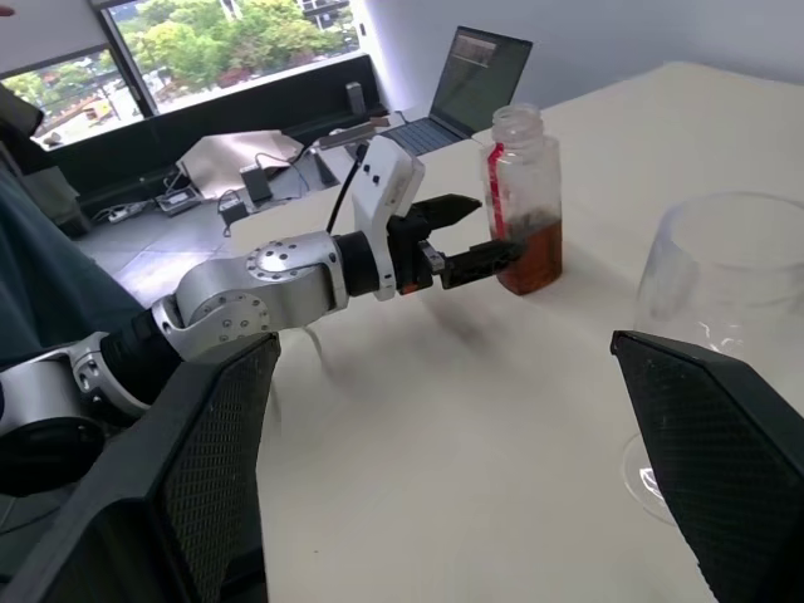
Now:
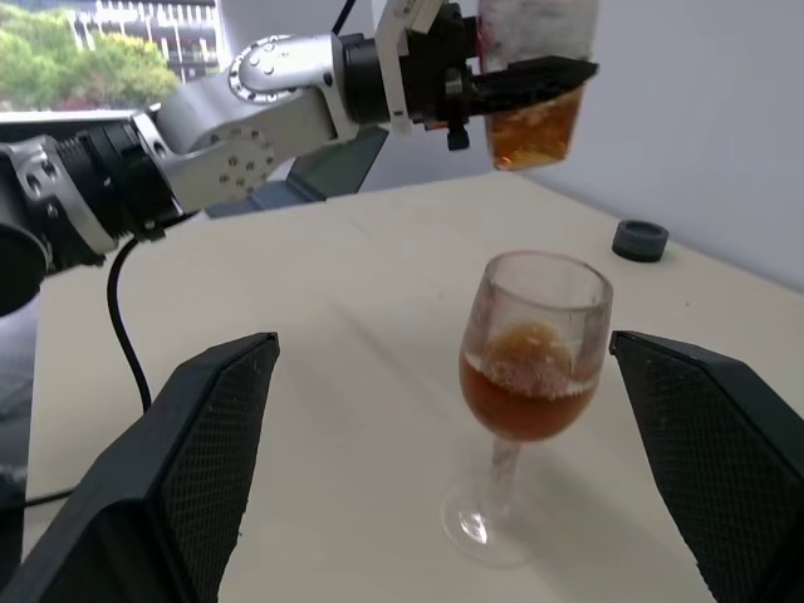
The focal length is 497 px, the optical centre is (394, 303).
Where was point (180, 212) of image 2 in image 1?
moved
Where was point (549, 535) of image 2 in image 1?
hidden
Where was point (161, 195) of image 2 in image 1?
moved
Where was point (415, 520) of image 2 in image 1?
[575, 481]
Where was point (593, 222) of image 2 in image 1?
out of view
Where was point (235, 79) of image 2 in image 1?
moved
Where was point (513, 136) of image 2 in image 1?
moved
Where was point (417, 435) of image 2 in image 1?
[576, 390]
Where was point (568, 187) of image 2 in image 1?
[766, 63]
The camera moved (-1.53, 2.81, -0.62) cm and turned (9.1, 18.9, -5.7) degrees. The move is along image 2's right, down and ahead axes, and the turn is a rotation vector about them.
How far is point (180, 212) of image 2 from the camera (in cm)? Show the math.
Match in image 1: it moved, so can't triangulate
Estimated depth ≈ 28.1 cm
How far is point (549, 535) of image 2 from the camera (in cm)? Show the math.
Match in image 1: hidden, so can't triangulate
Estimated depth ≈ 29.5 cm
